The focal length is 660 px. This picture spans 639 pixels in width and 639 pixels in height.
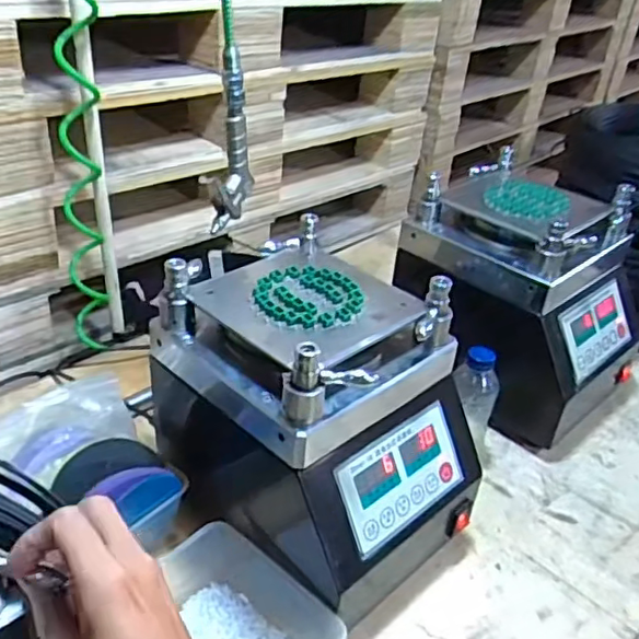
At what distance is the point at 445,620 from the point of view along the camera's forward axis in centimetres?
65.9

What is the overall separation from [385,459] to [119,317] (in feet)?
1.78

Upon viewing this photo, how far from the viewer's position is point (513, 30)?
1730 millimetres

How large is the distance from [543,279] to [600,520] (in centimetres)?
29.2

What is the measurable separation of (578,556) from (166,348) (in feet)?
1.68

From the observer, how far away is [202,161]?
1106 mm

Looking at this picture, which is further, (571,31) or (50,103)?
(571,31)

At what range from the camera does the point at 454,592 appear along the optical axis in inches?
27.23

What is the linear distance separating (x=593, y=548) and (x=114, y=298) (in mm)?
719

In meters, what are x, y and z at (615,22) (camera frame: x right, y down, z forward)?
(0.850, -0.854, 1.956)

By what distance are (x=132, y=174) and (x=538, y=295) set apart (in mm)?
633

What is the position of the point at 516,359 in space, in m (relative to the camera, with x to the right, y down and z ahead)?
(0.248, 0.050, 0.841)

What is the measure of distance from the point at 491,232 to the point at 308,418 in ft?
1.43

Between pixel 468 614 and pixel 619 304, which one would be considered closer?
pixel 468 614

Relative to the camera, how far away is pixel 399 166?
1519mm

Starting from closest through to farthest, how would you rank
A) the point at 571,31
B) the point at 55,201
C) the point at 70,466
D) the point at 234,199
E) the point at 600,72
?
the point at 70,466 → the point at 234,199 → the point at 55,201 → the point at 571,31 → the point at 600,72

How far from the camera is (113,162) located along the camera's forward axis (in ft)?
3.39

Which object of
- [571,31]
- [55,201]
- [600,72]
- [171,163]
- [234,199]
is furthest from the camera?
[600,72]

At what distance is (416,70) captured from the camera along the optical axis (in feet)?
4.60

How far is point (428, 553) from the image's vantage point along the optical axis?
680 mm

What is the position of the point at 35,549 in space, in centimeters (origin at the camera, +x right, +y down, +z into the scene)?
(-14.9, 12.1, 34.1)

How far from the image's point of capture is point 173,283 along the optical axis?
2.019 feet

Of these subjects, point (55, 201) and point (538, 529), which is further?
point (55, 201)
